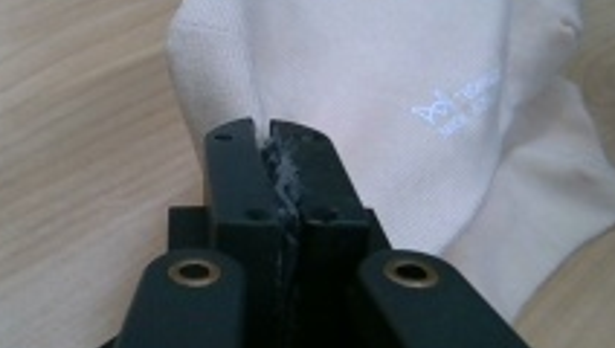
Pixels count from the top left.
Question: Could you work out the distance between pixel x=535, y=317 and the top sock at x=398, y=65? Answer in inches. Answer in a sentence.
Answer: A straight line from pixel x=535, y=317 to the top sock at x=398, y=65 would be 3.6 in long.

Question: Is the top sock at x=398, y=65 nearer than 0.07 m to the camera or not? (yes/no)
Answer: No

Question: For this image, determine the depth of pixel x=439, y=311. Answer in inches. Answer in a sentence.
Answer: Pixel x=439, y=311 is at a depth of 2.8 in.

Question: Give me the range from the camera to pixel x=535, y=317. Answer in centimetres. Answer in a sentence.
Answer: The z-distance from the camera to pixel x=535, y=317 is 20.2 cm.

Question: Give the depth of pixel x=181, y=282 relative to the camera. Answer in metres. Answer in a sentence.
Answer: The z-distance from the camera to pixel x=181, y=282 is 0.071 m.

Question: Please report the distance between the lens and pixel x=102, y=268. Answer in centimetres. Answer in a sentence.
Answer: The z-distance from the camera to pixel x=102, y=268 is 16.1 cm.

